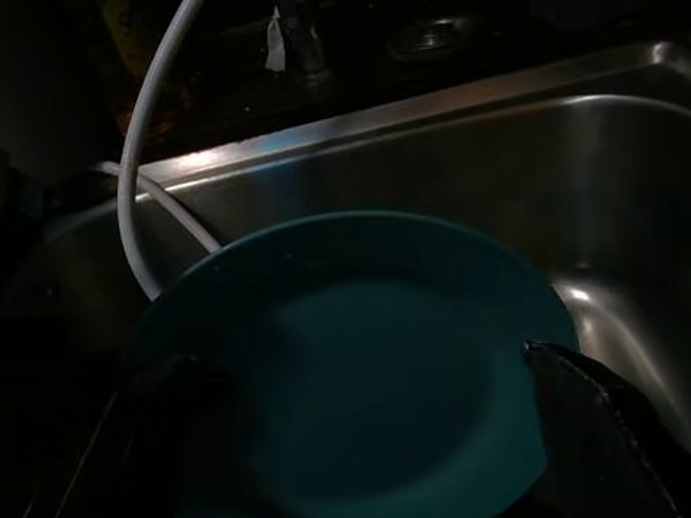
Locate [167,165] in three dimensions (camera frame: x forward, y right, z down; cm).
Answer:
(47.2, -14.7, -7.7)

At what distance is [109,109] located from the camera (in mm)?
469

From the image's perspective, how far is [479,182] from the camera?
446 mm

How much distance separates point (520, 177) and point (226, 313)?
1.011 ft

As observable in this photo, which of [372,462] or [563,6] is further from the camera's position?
[563,6]

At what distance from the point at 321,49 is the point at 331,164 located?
0.088 meters

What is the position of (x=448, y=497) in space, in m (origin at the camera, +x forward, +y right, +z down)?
(0.235, 0.042, 0.097)

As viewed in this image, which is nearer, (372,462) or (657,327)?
(372,462)

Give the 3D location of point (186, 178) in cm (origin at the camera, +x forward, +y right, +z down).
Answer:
(46.5, -12.9, -6.5)

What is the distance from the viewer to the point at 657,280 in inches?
16.39

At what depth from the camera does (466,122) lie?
0.430 metres

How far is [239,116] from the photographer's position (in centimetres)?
47.9

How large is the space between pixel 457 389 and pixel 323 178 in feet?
0.871

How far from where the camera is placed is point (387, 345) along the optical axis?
21.0 centimetres

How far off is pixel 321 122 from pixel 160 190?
0.446 feet

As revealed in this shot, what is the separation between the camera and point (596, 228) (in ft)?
1.455

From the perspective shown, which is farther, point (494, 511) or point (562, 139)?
point (562, 139)

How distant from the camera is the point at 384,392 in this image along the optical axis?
21.9 centimetres

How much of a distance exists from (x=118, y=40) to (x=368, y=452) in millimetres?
364

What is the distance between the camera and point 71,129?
0.447 metres

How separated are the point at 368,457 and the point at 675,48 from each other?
340 mm
